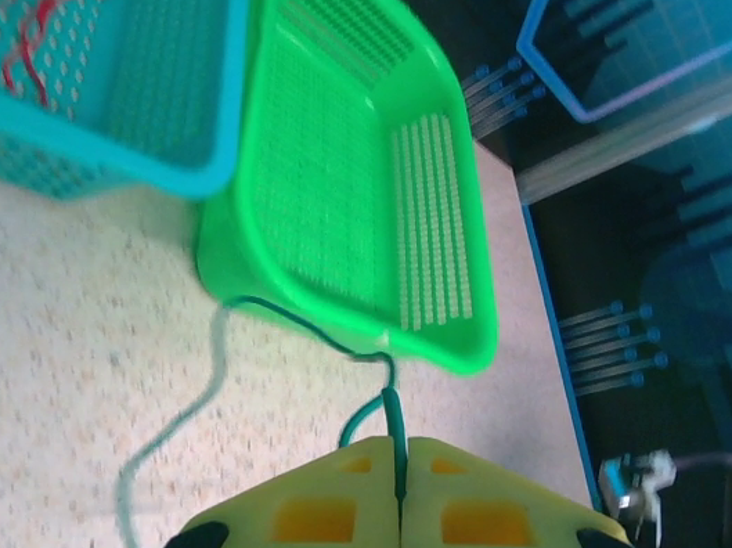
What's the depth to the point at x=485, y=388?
I'd say 0.598 m.
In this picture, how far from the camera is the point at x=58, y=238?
0.305 m.
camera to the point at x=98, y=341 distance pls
Around 0.302 m.
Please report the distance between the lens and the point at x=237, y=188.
Looks like 0.285 m.
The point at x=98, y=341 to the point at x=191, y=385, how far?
That's roughly 0.060 m.
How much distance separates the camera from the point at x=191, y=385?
The depth is 0.334 m.
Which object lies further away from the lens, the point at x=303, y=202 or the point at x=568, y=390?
My answer is the point at x=568, y=390.
